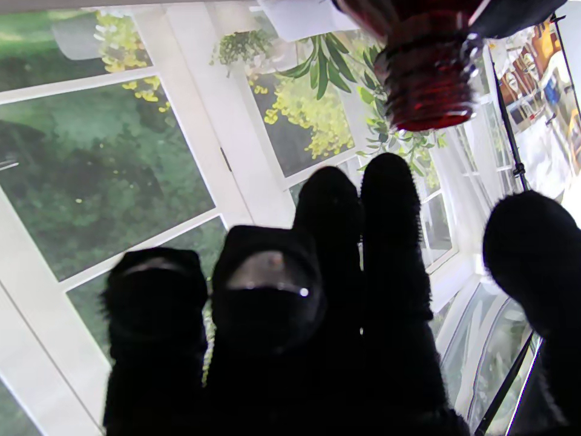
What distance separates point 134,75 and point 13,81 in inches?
5.09

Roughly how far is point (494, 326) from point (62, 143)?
3.872 ft

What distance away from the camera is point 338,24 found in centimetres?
66.3

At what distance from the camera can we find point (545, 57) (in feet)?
7.477

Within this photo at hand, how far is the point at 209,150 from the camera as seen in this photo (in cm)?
49.6

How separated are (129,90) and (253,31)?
231 mm

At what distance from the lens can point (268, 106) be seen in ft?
1.834

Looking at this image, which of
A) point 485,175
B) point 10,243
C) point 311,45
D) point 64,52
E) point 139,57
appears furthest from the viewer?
point 485,175

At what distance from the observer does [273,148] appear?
56.7 centimetres

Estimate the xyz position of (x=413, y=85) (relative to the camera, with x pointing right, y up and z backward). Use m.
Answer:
(0.037, 0.040, -0.099)

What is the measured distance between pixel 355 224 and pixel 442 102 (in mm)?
49

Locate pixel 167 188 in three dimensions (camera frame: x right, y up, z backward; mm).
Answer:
(-168, 42, -457)

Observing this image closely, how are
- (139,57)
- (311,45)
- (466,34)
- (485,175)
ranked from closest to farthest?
(466,34) → (139,57) → (311,45) → (485,175)

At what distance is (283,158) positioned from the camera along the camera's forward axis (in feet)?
1.904

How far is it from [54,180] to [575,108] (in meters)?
3.525

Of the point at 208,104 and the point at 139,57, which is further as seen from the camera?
the point at 208,104

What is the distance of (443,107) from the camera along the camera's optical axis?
0.325ft

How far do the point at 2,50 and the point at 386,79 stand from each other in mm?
436

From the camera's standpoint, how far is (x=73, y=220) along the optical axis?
38.4 cm

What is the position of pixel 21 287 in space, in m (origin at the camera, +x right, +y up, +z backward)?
(-0.285, -0.074, -0.352)

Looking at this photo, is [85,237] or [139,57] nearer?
[85,237]

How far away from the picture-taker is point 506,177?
3.800 ft

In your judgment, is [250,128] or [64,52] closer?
[64,52]
